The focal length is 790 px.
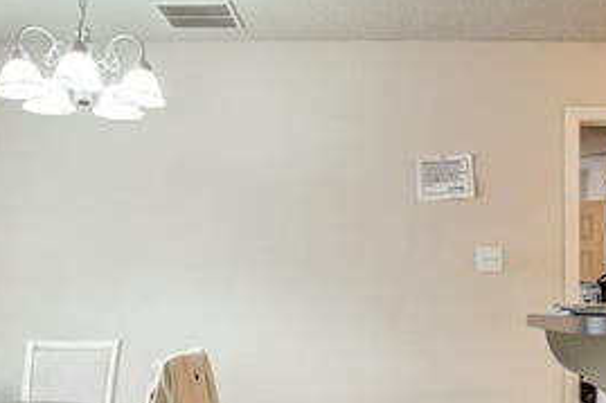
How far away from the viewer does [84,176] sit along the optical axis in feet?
12.9

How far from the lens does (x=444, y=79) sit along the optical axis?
3.85 m

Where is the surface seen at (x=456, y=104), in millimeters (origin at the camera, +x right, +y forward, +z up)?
(741, 3834, 459)

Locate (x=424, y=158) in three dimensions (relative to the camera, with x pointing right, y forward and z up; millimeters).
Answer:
(589, 3818, 200)

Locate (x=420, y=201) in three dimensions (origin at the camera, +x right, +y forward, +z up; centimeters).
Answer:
(57, 380, 0)

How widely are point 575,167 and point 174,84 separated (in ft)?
6.43

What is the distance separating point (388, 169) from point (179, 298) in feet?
3.88

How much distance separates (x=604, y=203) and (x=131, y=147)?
4114 millimetres

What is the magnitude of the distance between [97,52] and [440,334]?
2140mm

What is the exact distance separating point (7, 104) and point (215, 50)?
3.43 ft

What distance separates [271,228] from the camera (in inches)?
151

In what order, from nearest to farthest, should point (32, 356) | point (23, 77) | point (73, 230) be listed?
point (23, 77) → point (32, 356) → point (73, 230)

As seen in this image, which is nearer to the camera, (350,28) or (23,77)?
(23,77)

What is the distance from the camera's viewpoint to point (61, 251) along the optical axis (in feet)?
12.8

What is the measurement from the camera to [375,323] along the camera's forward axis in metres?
3.77

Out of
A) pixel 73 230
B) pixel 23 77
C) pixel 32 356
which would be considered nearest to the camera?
pixel 23 77

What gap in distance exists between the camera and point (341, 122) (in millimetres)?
3865

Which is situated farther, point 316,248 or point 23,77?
point 316,248

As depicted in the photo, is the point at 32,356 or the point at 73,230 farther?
the point at 73,230

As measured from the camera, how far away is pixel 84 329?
3.85 m

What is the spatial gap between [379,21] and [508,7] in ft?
1.85

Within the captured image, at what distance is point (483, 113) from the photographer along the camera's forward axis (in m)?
3.81

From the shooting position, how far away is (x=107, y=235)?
3889 mm
